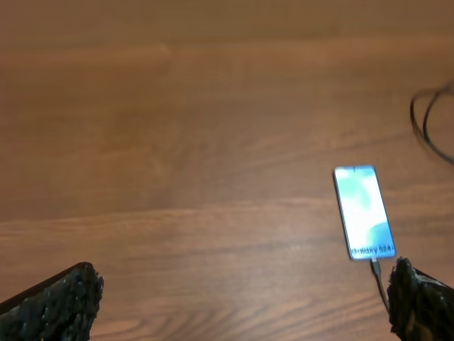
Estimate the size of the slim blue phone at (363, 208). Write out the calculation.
Real size ≈ 15.8 cm
Edges: (355, 166), (373, 257)
Size in pixels = √((373 - 355)² + (257 - 166)²) = 93 px
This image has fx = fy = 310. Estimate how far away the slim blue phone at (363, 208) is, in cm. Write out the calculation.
Depth = focal length × real size / size in pixels = 310 × 15.8 / 93 = 52.7 cm
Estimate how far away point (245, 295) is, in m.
0.460
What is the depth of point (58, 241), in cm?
48.0
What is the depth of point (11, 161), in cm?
53.2
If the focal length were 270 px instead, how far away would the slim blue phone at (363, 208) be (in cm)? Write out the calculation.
Depth = focal length × real size / size in pixels = 270 × 15.8 / 93 = 45.9 cm
